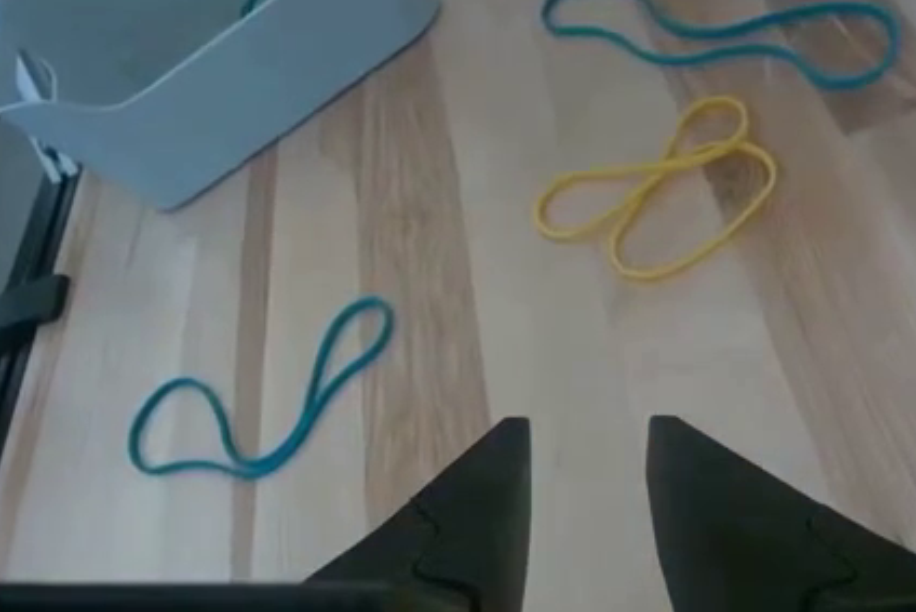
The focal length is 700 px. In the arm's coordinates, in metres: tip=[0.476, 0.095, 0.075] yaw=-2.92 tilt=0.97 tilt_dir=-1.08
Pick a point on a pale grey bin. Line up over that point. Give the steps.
Pale grey bin: pixel (182, 81)
Spot straight below the gripper: (691, 564)
Offset right in the image ≈ -0.179 m
Offset up in the image ≈ 0.201 m
Image right, in the arm's axes = (cos(yaw), sin(yaw)) = (cos(-2.92), sin(-2.92)) = (-0.976, -0.220)
Image up, in the arm's axes = (-sin(yaw), cos(yaw)) = (0.220, -0.976)
Move = offset right * image right + offset up * image up = -0.179 * (-0.976, -0.220) + 0.201 * (0.220, -0.976) = (0.219, -0.157) m
Target = tip + move = (0.476, 0.095) + (0.219, -0.157) = (0.695, -0.062) m
Distance to move = sqrt(0.219^2 + (-0.157)^2) = 0.269 m
Lined up to begin with (within 0.02 m)? 0.269 >= 0.02, so no
